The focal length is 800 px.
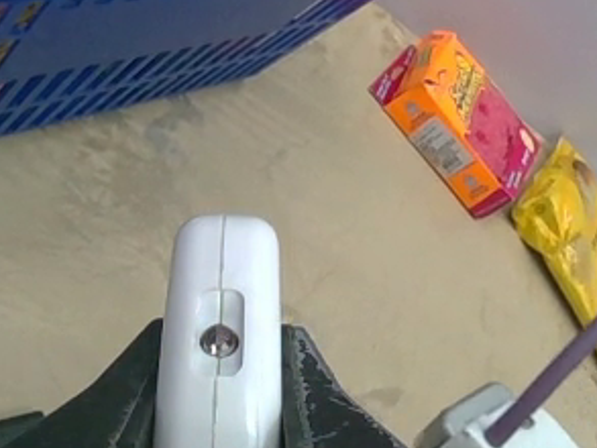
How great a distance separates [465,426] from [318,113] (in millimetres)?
383

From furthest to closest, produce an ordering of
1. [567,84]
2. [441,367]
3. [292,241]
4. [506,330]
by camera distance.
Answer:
1. [567,84]
2. [506,330]
3. [441,367]
4. [292,241]

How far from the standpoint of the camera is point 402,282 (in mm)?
613

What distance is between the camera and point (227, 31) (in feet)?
1.42

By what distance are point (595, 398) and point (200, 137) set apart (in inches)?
16.91

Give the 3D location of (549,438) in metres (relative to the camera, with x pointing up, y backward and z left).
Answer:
(-0.079, -0.296, -0.092)

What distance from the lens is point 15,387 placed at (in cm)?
39.6

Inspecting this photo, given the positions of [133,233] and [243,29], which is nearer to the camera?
[243,29]

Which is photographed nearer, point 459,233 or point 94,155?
point 94,155

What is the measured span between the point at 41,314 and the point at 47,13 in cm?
18.4

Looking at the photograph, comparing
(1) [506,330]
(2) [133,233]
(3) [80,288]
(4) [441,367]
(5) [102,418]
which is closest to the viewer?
(5) [102,418]

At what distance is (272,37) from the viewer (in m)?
0.50

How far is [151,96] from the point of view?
1.651 feet

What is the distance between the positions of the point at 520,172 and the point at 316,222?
0.731 ft

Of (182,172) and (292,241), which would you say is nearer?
(182,172)

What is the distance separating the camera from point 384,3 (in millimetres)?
744

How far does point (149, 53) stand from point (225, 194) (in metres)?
0.15

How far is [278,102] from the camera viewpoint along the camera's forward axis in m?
0.60

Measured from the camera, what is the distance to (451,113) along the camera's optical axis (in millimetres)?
666

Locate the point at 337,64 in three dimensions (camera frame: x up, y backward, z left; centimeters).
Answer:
(13.5, -66.8, -3.2)

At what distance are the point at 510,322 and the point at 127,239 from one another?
0.36 m

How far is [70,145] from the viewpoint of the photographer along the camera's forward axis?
0.47m

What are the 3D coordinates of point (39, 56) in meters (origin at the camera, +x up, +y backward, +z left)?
(0.073, -0.339, 0.112)
